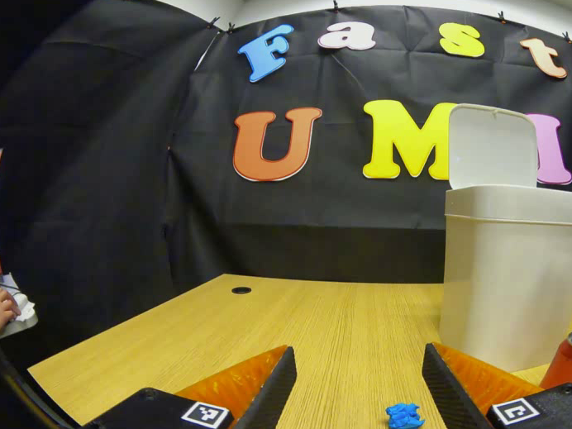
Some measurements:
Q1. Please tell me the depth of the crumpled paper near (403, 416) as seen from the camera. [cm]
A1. about 16.3 centimeters

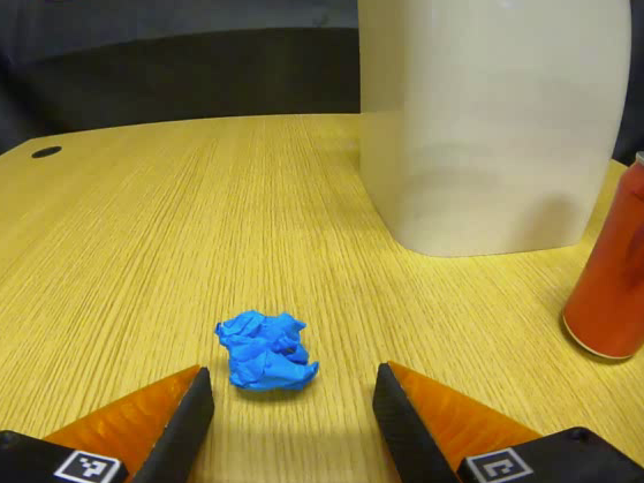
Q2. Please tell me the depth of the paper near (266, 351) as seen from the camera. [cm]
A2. about 13.2 centimeters

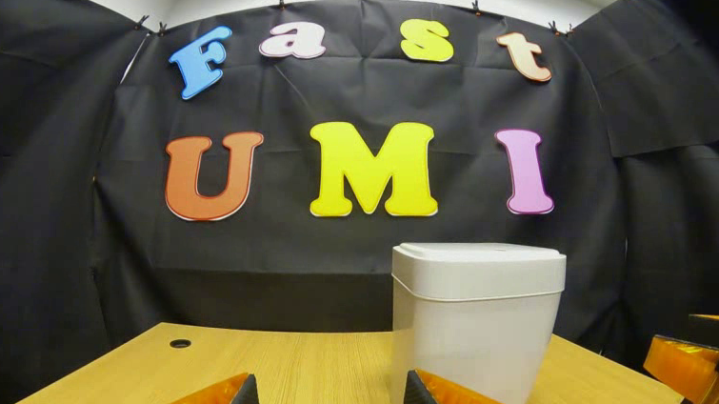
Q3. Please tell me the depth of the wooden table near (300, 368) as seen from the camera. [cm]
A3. about 47.2 centimeters

